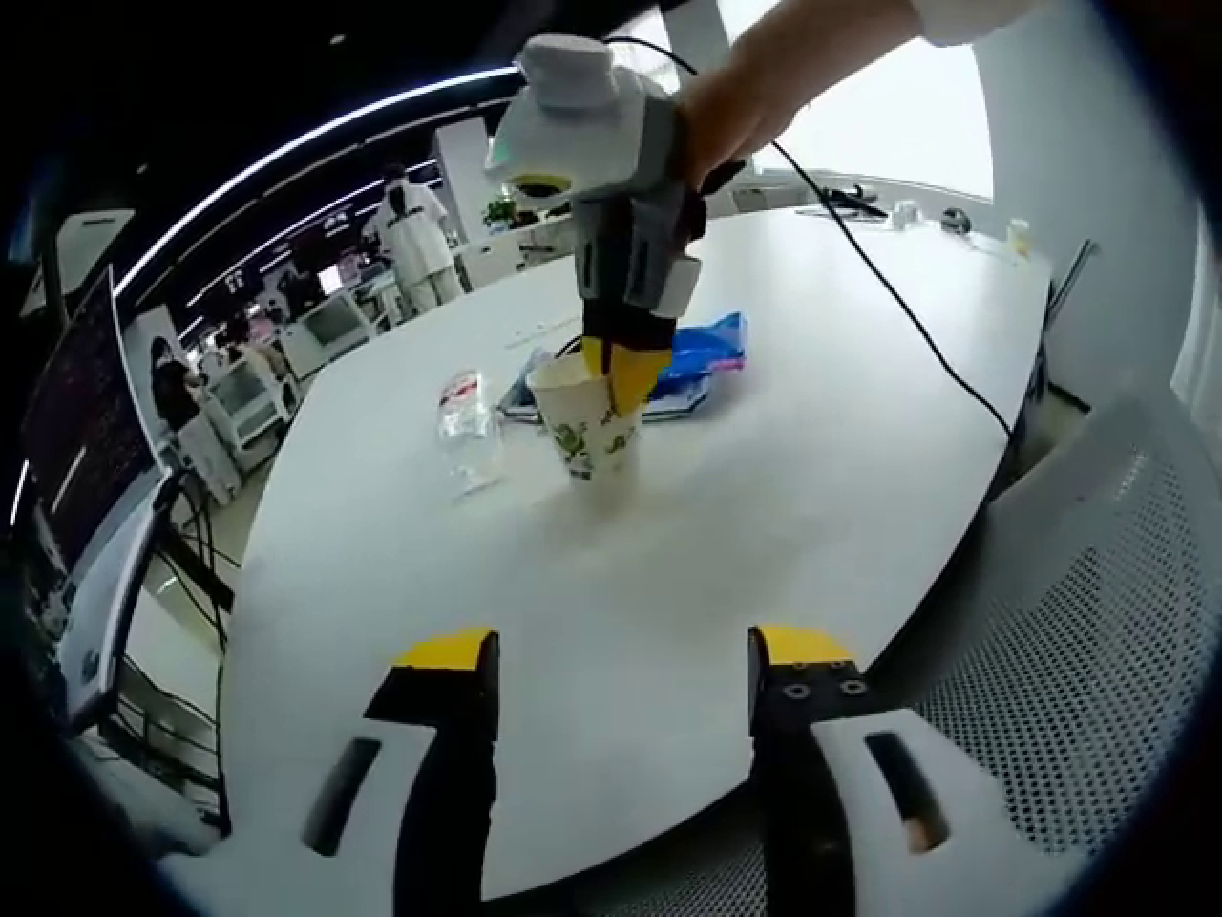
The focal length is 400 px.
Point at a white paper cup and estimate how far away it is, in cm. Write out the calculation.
Position in the image: (596, 444)
Edges: (563, 357), (624, 489)
Apparent size = √((624 − 563)² + (489 − 357)²) = 145 px
Physical size ≈ 9.5 cm
Depth = focal length × physical size ÷ apparent size = 400 × 9.5 ÷ 145 = 26.2 cm
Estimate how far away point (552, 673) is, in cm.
18.6
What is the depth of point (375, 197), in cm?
401.2
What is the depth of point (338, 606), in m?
0.240
